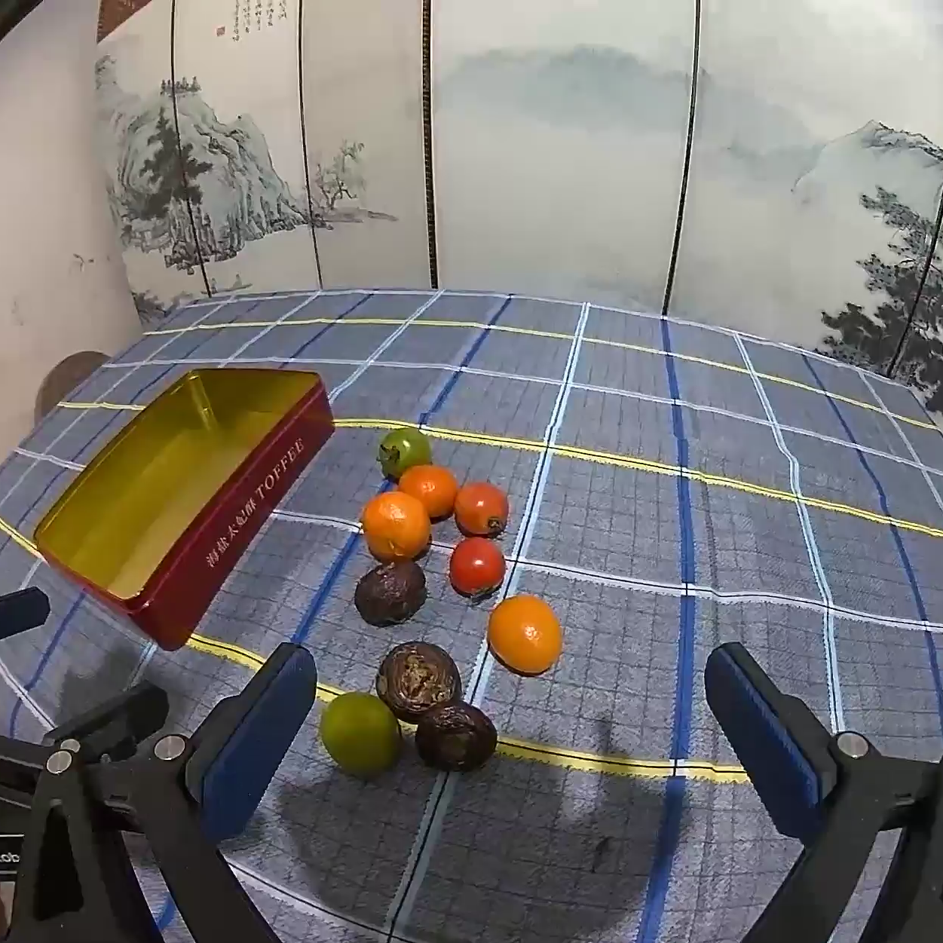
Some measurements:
need width of the red tomato at pixel (477, 563)
Answer:
about 3.0 cm
the depth at the orange fruit at pixel (393, 518)?
Answer:
about 25.2 cm
how far apart the orange fruit at pixel (393, 518) and the green fruit at pixel (360, 733)
Answer:
about 12.0 cm
